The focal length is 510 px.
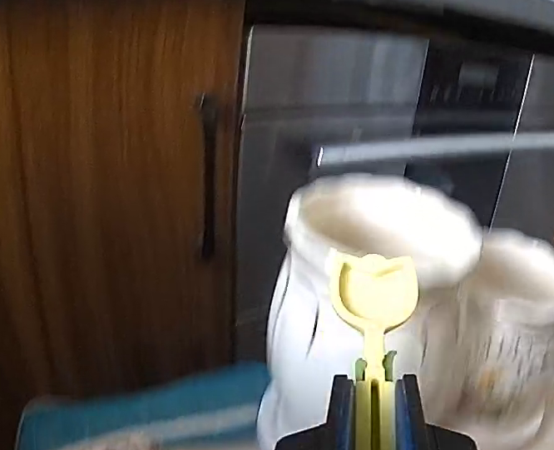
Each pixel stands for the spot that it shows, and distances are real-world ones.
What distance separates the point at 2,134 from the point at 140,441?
0.236m

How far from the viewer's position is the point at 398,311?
141mm

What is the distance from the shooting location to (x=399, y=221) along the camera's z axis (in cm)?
23.8

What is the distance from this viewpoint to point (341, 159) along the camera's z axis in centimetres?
44.4

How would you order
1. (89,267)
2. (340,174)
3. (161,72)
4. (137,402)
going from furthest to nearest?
(340,174) > (89,267) > (161,72) > (137,402)

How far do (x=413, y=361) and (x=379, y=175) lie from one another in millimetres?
361

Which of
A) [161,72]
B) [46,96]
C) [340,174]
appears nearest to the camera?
[46,96]

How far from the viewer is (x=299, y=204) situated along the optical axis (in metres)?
0.222

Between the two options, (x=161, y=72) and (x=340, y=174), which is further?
(x=340, y=174)

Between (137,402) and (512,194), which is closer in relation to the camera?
(137,402)

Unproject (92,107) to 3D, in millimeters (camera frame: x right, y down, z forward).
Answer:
(-142, -89, 365)

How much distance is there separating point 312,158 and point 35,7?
0.261m

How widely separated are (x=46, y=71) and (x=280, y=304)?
0.827 ft

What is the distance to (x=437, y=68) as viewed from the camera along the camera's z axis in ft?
1.685

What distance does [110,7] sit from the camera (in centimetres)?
33.8

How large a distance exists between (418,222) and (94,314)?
321 mm

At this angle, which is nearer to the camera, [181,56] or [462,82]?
[181,56]

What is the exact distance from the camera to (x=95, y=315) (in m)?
0.439

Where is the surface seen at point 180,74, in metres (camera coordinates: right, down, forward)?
(-0.079, -0.118, 0.388)

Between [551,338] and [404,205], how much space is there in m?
0.103

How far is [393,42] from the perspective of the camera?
46.9cm

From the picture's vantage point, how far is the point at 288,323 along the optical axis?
21.6cm

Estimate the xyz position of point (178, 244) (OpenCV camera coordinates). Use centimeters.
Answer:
(-8.9, 1.7, 45.5)
